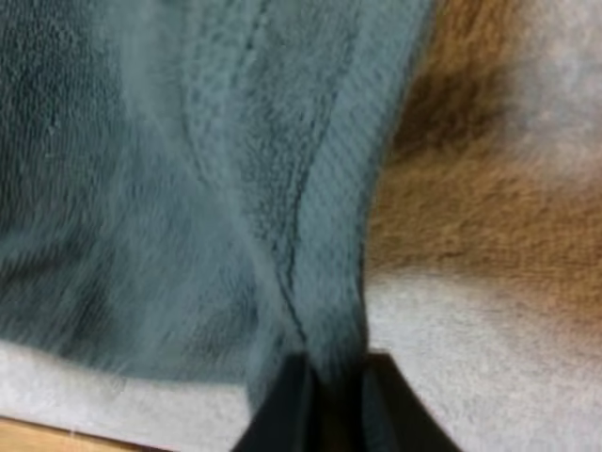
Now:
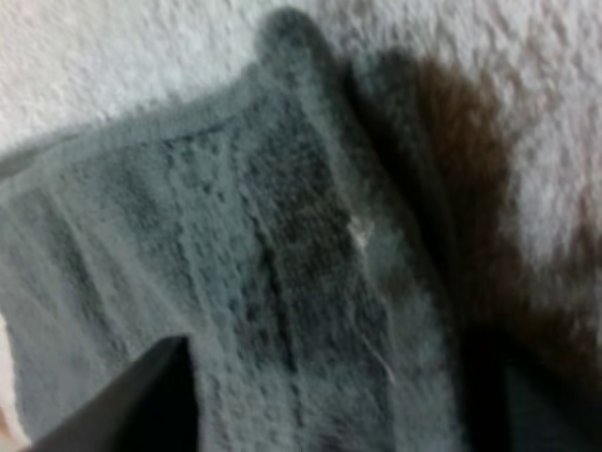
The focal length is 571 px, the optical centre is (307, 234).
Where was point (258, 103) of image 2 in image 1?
out of view
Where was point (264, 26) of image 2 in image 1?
out of view
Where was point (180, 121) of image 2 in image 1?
out of view
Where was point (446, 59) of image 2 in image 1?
out of view
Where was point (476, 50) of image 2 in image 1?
out of view
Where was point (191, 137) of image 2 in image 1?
out of view
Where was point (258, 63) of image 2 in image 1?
out of view
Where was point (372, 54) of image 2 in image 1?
out of view
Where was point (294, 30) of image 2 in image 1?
out of view
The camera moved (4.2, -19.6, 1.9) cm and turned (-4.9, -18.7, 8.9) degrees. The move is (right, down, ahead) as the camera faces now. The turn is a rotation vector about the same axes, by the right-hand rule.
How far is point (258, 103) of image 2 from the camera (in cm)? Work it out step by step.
In image 1: out of view, so can't triangulate
Depth ≈ 11.8 cm
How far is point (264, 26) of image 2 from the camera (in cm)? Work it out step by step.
In image 1: out of view, so can't triangulate
Depth ≈ 11.6 cm
